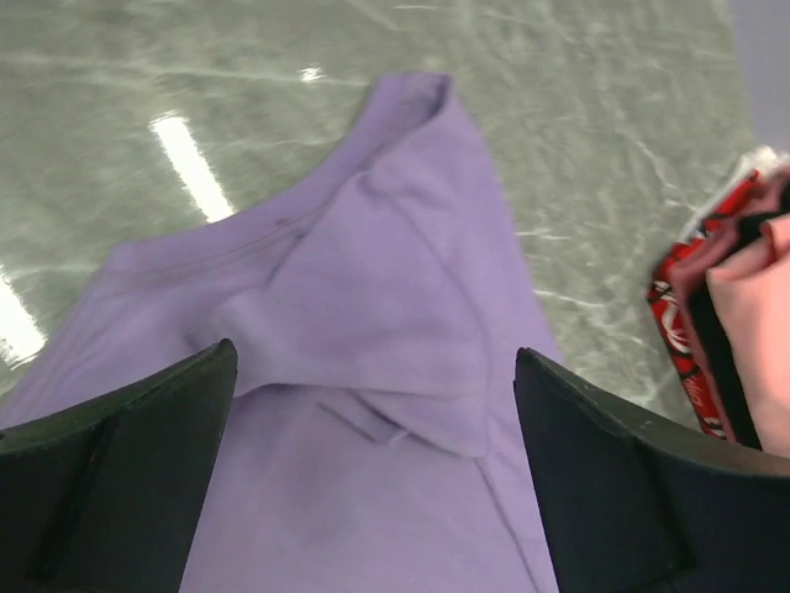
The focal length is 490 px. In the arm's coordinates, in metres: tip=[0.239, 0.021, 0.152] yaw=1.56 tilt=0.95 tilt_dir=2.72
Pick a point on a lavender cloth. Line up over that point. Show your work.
Lavender cloth: at (372, 297)
Where the gripper would land: (259, 319)
Gap right in the picture ≈ 0.070 m
Gap up in the picture ≈ 0.013 m
Picture right, in the arm's axes = (cos(yaw), sin(yaw)) = (cos(1.56), sin(1.56)) = (0.011, 1.000)
Picture up, in the arm's axes = (-sin(yaw), cos(yaw)) = (-1.000, 0.011)
Move = gap right * picture right + gap up * picture up = 0.070 * (0.011, 1.000) + 0.013 * (-1.000, 0.011) = (-0.012, 0.070) m
Goal = tip + move = (0.239, 0.021) + (-0.012, 0.070) = (0.227, 0.091) m
Length of the move = sqrt((-0.012)^2 + 0.070^2) = 0.071 m
Lined up before the move (within 0.02 m)? 0.071 >= 0.02, so no
